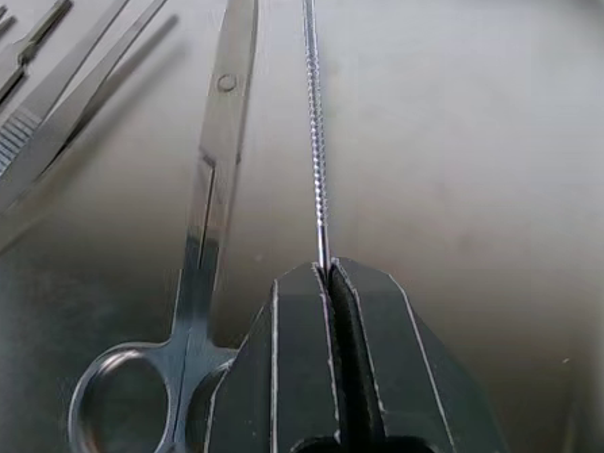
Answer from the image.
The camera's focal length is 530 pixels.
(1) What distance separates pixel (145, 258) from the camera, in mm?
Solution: Depth: 116 millimeters.
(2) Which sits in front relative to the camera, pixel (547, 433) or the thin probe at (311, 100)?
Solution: pixel (547, 433)
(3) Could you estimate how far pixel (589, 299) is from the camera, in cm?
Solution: 10.6 centimeters.
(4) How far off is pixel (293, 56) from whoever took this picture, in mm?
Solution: Roughly 140 millimeters.
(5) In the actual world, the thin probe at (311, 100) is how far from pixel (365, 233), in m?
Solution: That's roughly 0.037 meters.
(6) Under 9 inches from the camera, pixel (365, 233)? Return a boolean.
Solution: True
